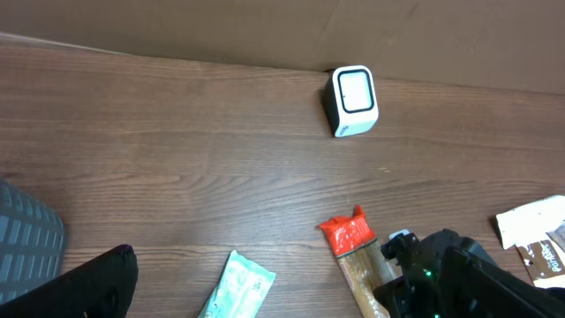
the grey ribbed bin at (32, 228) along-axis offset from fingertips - 20 centimetres
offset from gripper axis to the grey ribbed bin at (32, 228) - left by 30 centimetres, down by 15 centimetres
